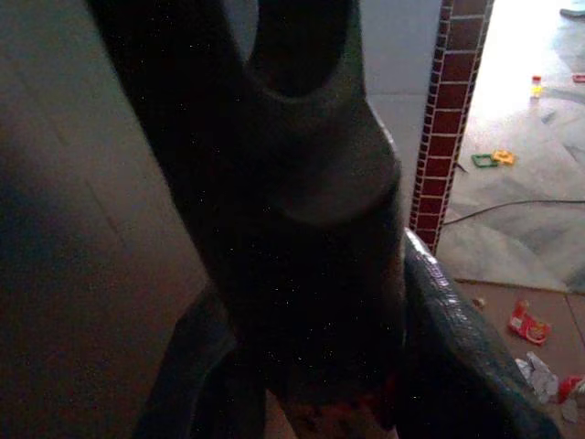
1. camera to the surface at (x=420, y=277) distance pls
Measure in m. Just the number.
0.066
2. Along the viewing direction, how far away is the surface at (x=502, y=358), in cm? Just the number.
5.6
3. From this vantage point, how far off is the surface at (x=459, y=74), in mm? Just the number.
602
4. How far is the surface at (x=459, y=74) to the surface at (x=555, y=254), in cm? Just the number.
64.6
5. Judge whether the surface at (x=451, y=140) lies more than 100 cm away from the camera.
no
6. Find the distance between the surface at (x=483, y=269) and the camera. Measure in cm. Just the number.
96.2
